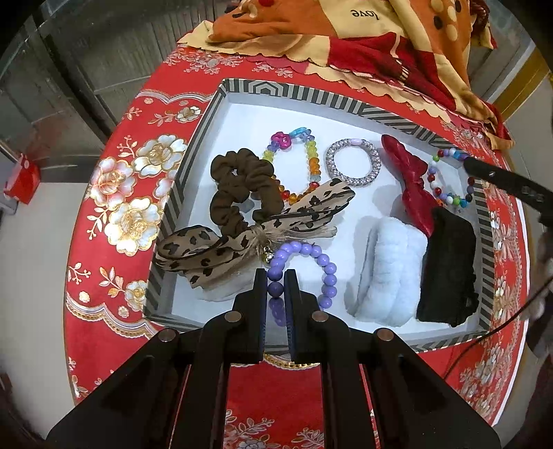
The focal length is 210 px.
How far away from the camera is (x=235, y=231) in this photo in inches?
5.90

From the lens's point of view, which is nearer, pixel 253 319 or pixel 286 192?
pixel 253 319

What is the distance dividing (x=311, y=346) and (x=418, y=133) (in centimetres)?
25.1

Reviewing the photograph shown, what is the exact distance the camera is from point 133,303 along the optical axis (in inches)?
5.82

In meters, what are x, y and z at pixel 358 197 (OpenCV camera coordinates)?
(0.078, -0.027, 0.185)

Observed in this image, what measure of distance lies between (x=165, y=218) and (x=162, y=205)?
48 mm

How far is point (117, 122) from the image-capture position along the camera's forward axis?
2.494 ft

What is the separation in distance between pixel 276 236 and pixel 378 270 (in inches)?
3.11

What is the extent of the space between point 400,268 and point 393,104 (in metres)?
0.254

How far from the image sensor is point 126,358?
0.131 m

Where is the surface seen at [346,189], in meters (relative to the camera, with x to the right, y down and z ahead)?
(0.049, -0.025, 0.139)

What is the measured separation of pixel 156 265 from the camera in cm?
12.7

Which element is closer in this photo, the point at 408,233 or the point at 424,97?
the point at 408,233

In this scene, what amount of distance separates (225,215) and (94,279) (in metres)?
0.148

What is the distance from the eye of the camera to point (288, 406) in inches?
5.15

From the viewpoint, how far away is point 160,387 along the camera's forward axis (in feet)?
0.144

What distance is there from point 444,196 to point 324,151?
0.151 metres

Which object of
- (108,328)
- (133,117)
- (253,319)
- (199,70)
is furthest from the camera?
(199,70)

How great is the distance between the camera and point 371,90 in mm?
241

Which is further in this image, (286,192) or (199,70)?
(199,70)

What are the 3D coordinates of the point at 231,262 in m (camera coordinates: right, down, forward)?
(-0.029, 0.025, 0.143)

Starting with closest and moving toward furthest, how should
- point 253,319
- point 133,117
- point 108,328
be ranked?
point 253,319 < point 108,328 < point 133,117

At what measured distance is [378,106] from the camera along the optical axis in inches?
9.24
